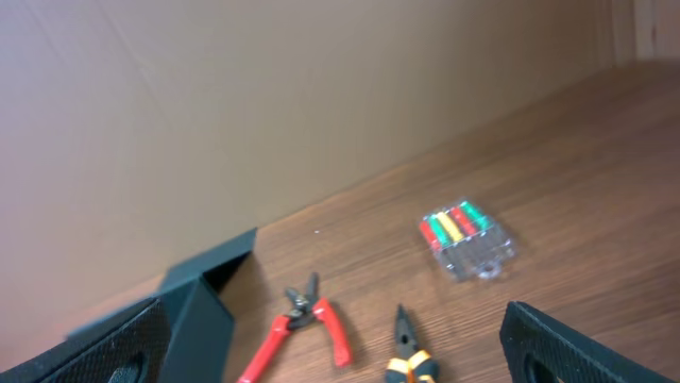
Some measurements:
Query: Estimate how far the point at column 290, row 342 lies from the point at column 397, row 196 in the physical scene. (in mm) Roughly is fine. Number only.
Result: 270
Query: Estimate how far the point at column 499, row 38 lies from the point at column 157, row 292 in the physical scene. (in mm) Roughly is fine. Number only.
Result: 731
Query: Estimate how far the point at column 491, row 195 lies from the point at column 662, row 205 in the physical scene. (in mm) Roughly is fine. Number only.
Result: 160
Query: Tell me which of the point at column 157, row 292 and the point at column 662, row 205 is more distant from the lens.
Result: point at column 157, row 292
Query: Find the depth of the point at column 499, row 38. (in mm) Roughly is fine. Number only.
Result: 563
